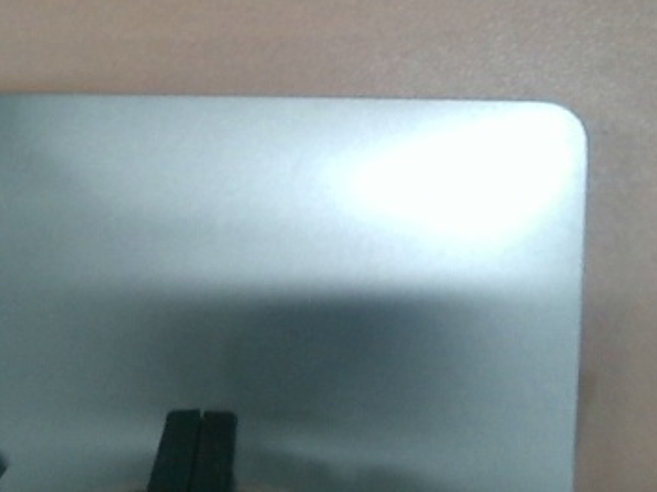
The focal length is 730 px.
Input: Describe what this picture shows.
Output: A flat, silvery panel with a rounded corner, possibly a closed laptop, lies on a brownish surface, with a bright glare on it and dark gripper fingers at the bottom edge.
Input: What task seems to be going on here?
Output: Not clear; perhaps approaching a flat, silvery object
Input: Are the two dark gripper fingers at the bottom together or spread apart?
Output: The two fingers are together, with only a thin line between them.
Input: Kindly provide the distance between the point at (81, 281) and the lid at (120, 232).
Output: Best guess: 1.7 centimeters.
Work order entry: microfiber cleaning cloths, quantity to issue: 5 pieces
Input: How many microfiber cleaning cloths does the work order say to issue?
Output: 5 pieces
